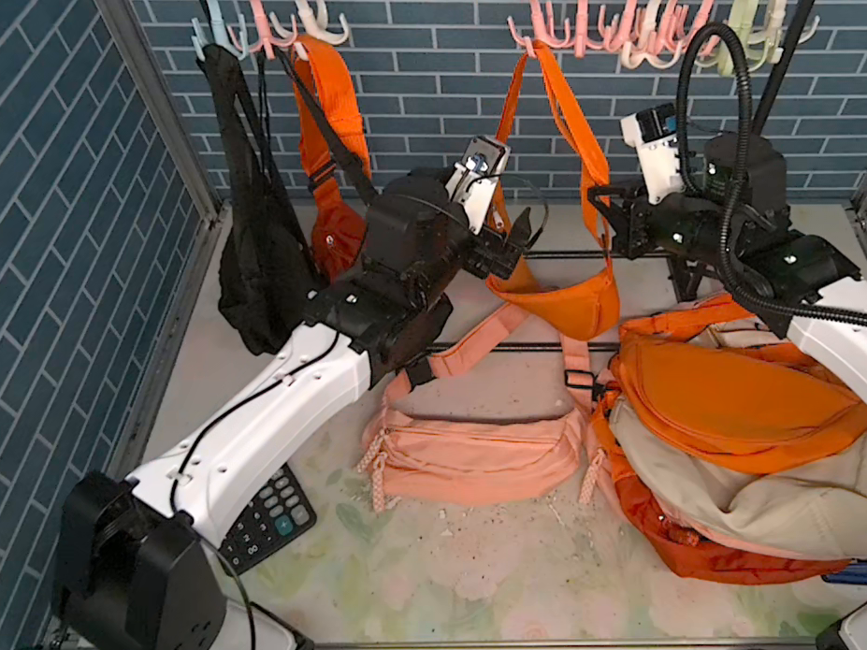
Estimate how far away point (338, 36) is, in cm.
74.7
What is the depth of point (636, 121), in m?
0.67
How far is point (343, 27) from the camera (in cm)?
73.1
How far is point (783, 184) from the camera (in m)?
0.58
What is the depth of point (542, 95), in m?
0.72
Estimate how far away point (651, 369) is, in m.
0.88
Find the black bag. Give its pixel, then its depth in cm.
(268, 271), 83.4 cm
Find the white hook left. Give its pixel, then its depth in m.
(307, 22), 0.726 m
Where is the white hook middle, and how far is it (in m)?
(640, 60), 0.734 m
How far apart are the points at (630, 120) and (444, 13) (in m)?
0.43
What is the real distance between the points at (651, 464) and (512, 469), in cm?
17.6
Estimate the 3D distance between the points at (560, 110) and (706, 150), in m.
0.18
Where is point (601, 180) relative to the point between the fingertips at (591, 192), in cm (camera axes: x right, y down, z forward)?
0.9, -1.1, -2.1
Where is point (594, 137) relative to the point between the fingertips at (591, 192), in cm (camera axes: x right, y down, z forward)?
0.0, -5.6, -2.9
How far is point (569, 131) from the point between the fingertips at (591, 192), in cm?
7.8
